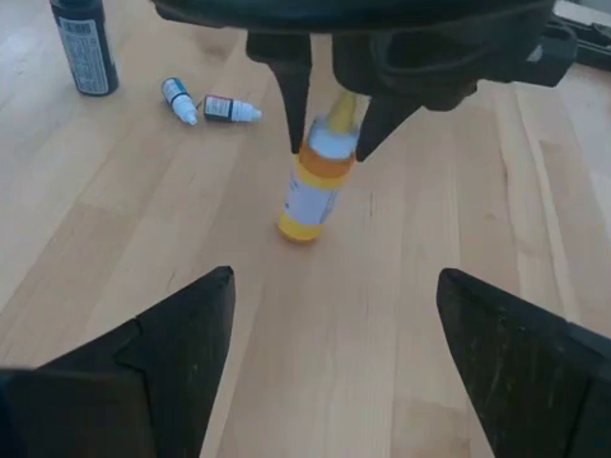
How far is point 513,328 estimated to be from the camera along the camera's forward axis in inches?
3.03

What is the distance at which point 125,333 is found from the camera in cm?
7.0

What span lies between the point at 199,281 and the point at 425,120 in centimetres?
37.4

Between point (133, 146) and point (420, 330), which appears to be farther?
point (133, 146)

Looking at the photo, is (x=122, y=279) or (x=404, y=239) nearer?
(x=122, y=279)

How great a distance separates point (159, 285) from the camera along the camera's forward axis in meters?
0.261

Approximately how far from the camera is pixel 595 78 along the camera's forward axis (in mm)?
550

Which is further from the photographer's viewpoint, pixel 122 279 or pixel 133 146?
pixel 133 146

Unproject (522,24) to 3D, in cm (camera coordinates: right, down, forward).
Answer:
(6.6, -6.2, 12.5)

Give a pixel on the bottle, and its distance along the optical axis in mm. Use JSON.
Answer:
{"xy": [309, 204], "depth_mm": 267}

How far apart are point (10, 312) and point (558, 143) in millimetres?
506

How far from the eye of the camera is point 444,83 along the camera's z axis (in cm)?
14.0

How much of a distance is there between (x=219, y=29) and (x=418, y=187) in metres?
0.274

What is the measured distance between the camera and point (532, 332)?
0.237ft

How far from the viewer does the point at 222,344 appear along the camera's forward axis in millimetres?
94

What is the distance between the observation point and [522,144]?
0.427m

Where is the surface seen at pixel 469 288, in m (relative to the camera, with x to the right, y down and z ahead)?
(0.037, 0.013, 0.094)

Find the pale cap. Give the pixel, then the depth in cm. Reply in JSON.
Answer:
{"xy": [336, 121], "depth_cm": 22.8}
